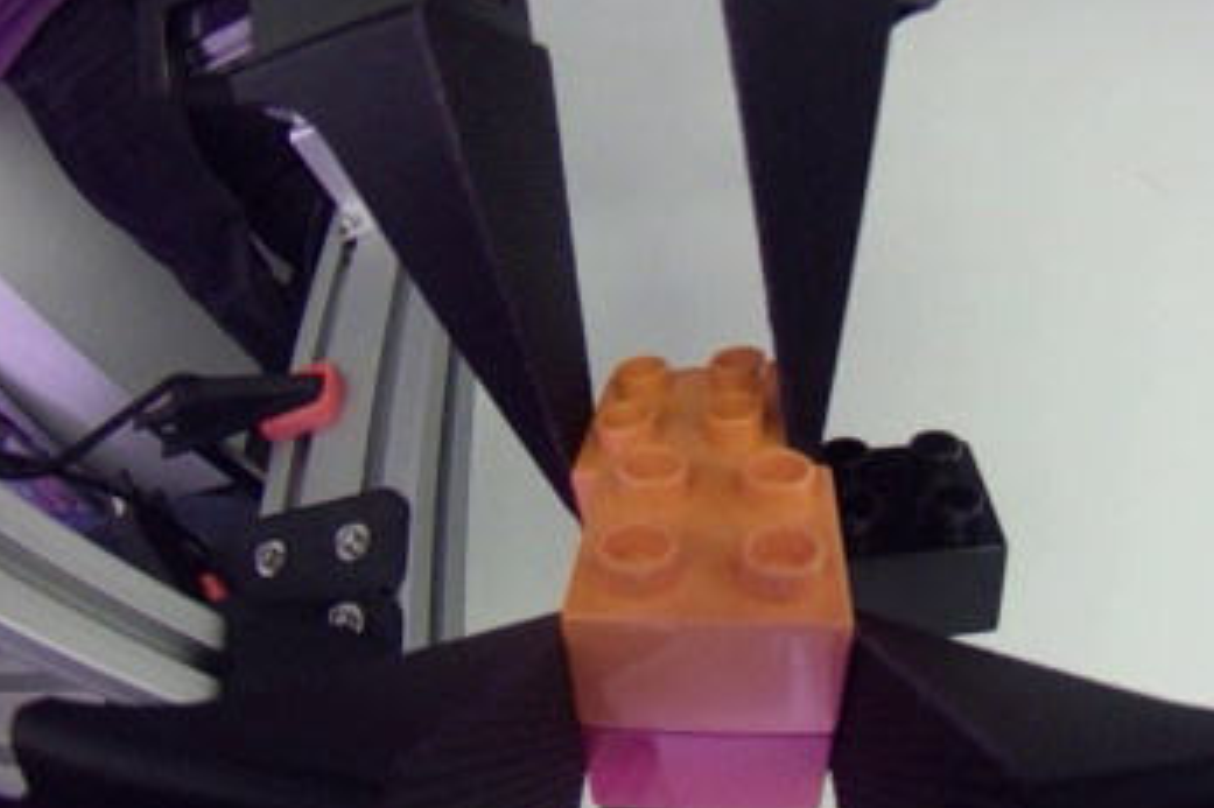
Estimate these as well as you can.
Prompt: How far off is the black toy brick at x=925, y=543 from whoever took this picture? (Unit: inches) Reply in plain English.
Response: Close to 4.5 in.

